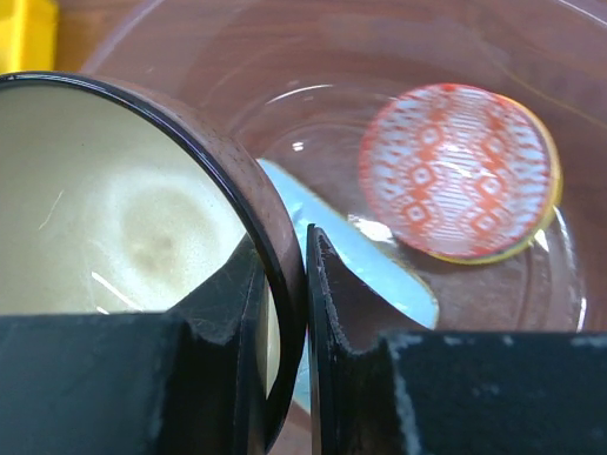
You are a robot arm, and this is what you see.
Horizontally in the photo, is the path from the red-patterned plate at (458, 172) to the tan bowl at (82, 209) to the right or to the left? Left.
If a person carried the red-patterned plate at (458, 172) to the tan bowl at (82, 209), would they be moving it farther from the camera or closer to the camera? Closer.
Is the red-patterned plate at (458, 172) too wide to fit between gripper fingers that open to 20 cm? Nope.
